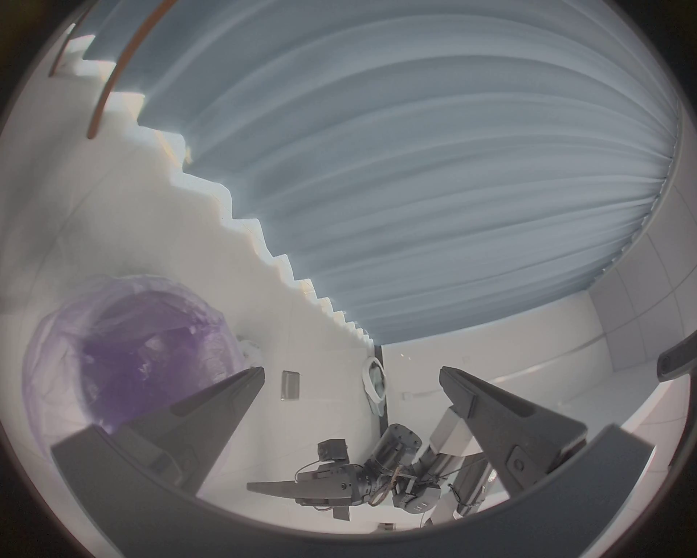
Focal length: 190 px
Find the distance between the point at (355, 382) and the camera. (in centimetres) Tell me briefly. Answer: The camera is separated from the point at (355, 382) by 127.9 cm.
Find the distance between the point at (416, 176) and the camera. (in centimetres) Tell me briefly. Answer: The camera is separated from the point at (416, 176) by 49.8 cm.
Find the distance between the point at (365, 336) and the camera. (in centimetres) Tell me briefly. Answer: The camera is separated from the point at (365, 336) by 177.6 cm.
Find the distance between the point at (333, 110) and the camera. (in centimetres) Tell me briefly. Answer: The camera is separated from the point at (333, 110) by 33.8 cm.
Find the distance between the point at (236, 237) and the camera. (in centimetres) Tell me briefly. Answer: The camera is separated from the point at (236, 237) by 58.3 cm.
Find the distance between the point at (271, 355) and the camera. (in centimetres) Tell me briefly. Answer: The camera is separated from the point at (271, 355) by 62.3 cm.
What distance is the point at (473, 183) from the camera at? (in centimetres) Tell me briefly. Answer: The point at (473, 183) lies at roughly 46.7 cm from the camera.
